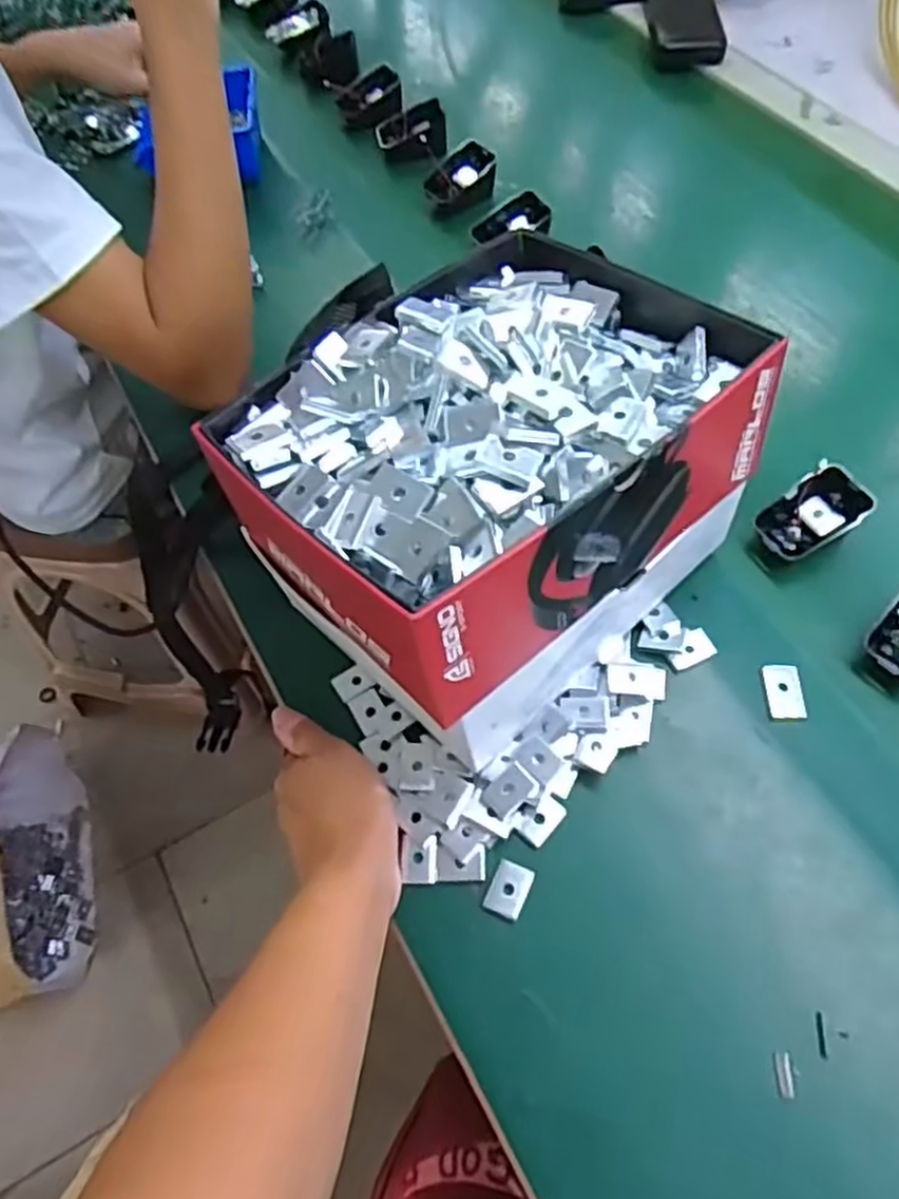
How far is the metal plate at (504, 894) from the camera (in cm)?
43.6
